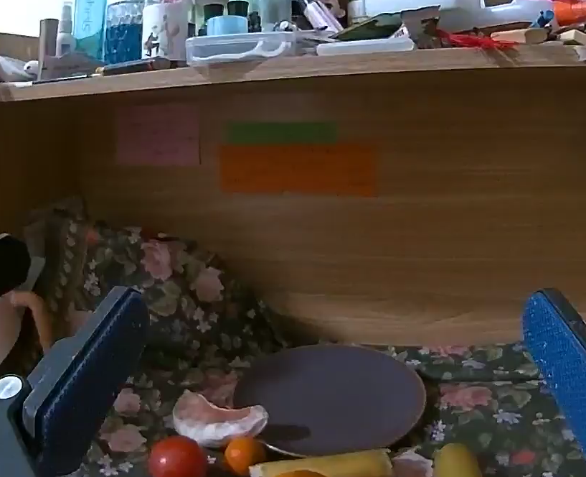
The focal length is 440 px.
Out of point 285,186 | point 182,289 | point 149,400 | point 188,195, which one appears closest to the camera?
point 149,400

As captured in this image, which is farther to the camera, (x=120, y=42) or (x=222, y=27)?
(x=120, y=42)

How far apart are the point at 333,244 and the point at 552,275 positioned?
283mm

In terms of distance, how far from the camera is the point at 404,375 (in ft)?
1.503

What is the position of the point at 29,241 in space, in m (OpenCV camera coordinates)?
(-0.371, 0.018, 0.546)

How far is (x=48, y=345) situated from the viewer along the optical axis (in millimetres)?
463

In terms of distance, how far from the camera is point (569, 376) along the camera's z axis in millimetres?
79

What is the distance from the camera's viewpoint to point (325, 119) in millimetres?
520

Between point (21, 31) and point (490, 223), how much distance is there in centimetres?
84.0

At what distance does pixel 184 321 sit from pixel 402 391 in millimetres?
259

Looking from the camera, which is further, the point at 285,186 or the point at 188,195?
the point at 188,195

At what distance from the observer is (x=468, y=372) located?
0.472 m

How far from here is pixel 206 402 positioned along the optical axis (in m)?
0.418

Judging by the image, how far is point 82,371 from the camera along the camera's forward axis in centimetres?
7.8

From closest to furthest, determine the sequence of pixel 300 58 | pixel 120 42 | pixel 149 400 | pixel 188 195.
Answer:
pixel 300 58 → pixel 120 42 → pixel 149 400 → pixel 188 195

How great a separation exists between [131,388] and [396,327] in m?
0.337

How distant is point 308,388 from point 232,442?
0.135 metres

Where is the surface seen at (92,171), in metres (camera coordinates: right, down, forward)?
(-0.319, -0.096, 0.648)

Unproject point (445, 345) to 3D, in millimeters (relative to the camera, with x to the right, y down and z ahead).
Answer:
(195, 145, 545)

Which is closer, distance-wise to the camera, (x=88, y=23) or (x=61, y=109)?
(x=88, y=23)

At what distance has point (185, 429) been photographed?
0.385 metres

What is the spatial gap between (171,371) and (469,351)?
36.1 cm

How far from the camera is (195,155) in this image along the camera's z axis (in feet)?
1.923
